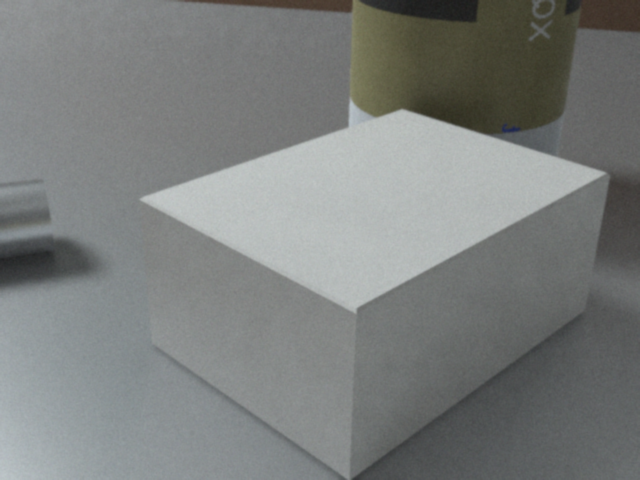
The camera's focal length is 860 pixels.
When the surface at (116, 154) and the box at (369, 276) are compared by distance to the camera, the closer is the box at (369, 276).
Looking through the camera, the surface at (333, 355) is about 19.8 cm away.
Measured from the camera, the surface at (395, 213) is 23.2 cm away.
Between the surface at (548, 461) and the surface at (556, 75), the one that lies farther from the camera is the surface at (556, 75).
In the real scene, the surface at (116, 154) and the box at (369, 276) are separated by 23.1 cm, point to point.
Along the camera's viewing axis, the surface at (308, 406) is 21.2 cm out.
